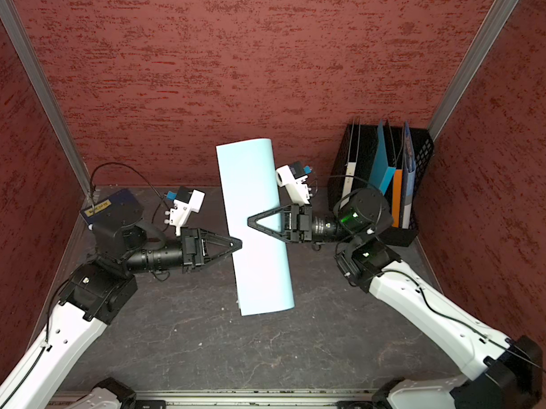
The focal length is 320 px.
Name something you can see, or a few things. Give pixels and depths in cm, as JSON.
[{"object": "orange book", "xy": [396, 199], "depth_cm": 93.7}, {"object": "blue patterned book", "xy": [408, 171], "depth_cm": 86.7}, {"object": "dark blue box", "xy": [120, 212], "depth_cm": 46.6}]
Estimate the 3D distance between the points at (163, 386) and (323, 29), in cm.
98.4
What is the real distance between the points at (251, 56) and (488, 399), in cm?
85.8
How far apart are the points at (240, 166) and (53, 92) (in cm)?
72.9
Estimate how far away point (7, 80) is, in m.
0.818
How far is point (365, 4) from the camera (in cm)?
78.3
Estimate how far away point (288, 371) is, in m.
0.825
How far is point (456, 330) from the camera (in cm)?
44.5
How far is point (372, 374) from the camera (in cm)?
82.5
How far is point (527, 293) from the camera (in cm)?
73.3
